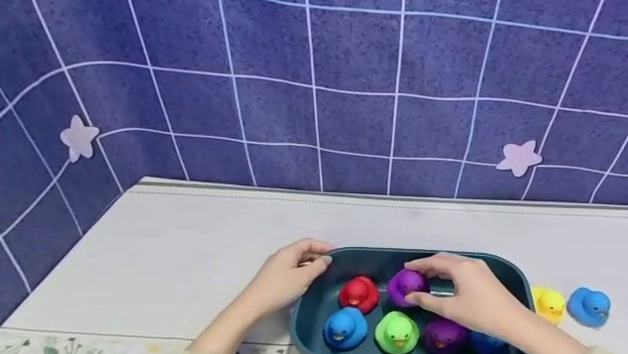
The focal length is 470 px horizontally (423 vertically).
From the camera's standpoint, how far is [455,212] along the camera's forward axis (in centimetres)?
67.5

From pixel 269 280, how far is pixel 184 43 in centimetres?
33.8

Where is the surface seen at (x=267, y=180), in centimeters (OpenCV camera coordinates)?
(-6.8, 0.8, 75.1)

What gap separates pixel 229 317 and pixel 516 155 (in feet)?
1.423

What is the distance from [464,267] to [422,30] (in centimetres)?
30.2

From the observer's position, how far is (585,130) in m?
0.574

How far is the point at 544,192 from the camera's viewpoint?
66.5 centimetres

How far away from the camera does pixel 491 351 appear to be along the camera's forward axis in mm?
463

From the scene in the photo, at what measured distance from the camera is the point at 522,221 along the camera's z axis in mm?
647

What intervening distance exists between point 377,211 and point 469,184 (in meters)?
0.147

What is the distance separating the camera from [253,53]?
611mm

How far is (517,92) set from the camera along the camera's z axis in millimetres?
566

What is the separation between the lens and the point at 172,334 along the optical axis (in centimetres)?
55.2

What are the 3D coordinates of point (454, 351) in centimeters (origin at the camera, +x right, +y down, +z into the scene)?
(14.6, 20.4, 47.0)

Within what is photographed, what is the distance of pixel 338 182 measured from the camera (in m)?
0.737

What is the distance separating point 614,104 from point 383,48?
0.297m

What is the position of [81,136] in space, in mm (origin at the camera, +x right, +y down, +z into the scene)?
(-300, -57, 704)
